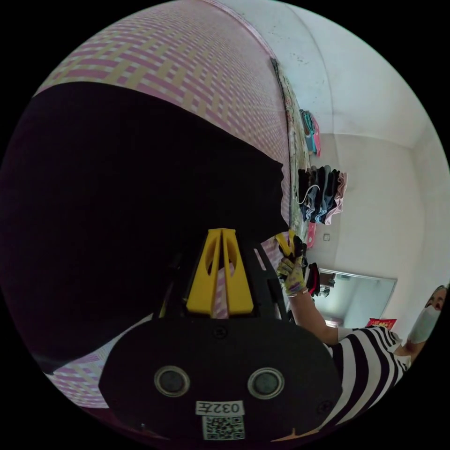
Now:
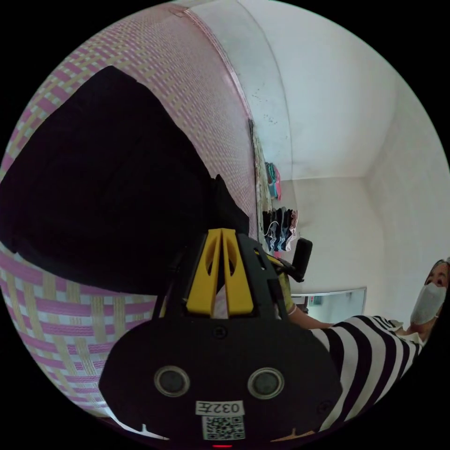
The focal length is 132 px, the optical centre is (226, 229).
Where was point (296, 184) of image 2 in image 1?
[338, 139]
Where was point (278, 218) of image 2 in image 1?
[319, 181]
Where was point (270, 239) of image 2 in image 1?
[306, 208]
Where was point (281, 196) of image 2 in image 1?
[320, 152]
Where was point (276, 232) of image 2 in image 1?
[316, 200]
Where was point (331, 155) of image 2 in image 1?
[378, 113]
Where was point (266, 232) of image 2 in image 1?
[302, 200]
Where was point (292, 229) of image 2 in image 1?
[338, 199]
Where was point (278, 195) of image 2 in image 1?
[317, 150]
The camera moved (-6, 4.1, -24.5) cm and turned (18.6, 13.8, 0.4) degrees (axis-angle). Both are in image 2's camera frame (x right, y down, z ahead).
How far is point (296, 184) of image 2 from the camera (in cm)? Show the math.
Same point in image 1: (338, 139)
Lens distortion: too large to triangulate
Depth ≈ 216.2 cm
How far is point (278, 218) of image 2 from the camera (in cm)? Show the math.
Same point in image 1: (319, 181)
Lens distortion: too large to triangulate
Depth ≈ 100.0 cm
